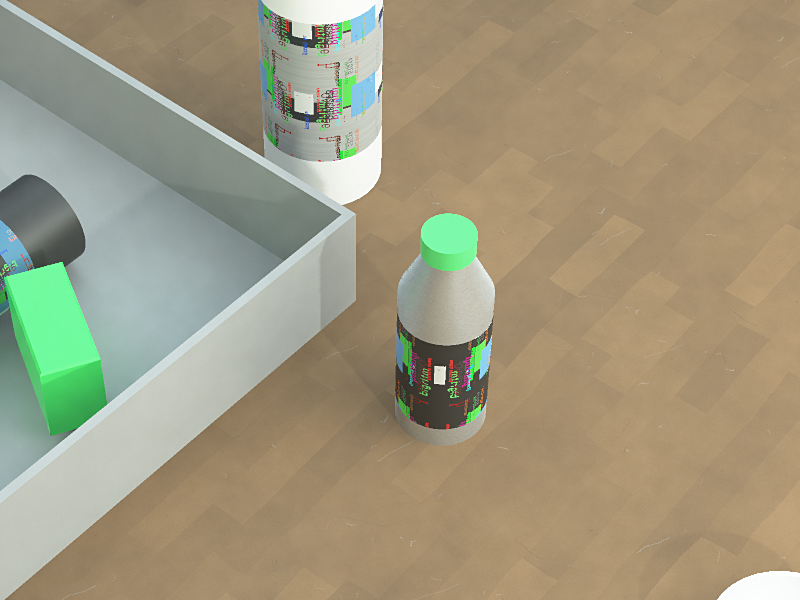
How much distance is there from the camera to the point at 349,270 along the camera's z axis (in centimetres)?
115.6

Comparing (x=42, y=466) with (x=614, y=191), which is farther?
(x=614, y=191)

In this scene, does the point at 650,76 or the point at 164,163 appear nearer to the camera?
the point at 164,163

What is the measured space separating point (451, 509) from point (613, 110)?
13.95 inches

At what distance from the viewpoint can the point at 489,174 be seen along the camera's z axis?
1260 mm

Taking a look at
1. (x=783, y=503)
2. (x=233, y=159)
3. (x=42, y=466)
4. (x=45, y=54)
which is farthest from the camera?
(x=45, y=54)

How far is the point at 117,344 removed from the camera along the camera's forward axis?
1151 mm

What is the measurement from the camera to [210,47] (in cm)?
134.2

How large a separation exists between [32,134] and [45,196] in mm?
135

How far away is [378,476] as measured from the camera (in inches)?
42.97

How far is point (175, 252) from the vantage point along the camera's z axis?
1.204 m

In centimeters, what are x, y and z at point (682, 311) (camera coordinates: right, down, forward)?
(17.3, 0.7, 118.1)

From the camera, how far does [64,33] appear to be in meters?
1.350

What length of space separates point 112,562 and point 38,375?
11.2 centimetres

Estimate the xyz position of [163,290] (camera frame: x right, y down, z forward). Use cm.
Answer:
(-14.5, -0.6, 118.2)

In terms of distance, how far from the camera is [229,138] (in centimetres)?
116.9

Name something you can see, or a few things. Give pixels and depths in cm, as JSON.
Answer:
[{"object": "bottle", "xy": [444, 335], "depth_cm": 103.7}]

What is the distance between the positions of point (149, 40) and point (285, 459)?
1.260 ft
